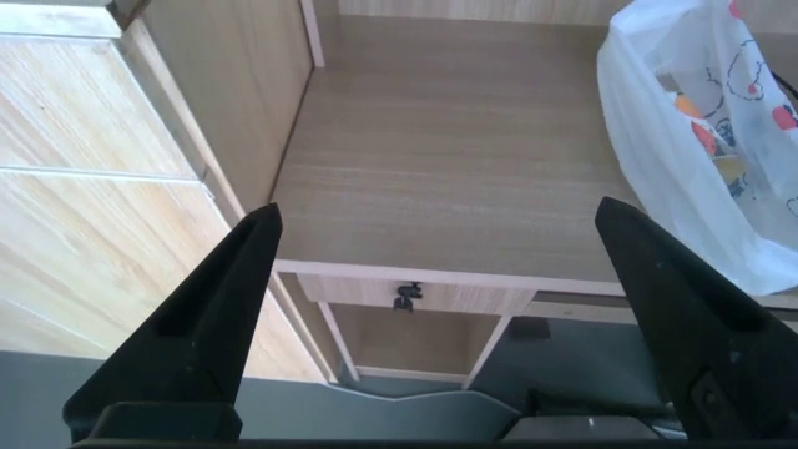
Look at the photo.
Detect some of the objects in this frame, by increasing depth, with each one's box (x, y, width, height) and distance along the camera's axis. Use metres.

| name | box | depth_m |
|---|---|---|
| white plastic bag | [597, 0, 201, 294] | 0.349 |
| light wooden cabinet | [0, 0, 637, 388] | 0.493 |

